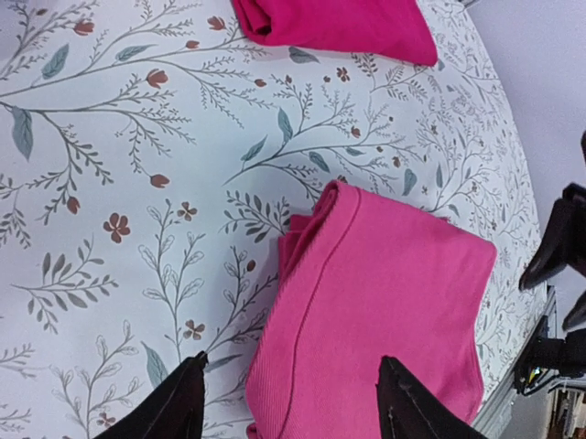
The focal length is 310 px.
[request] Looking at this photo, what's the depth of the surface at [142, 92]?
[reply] 18.3 centimetres
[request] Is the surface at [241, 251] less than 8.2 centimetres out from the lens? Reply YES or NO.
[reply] NO
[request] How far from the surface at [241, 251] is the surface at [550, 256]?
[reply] 24.7 centimetres
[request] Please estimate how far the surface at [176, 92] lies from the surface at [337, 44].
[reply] 15.0 centimetres
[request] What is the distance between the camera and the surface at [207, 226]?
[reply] 19.6 centimetres
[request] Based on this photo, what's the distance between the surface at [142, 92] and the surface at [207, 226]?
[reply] 10.2 centimetres
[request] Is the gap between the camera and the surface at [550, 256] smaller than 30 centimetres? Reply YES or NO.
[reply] YES
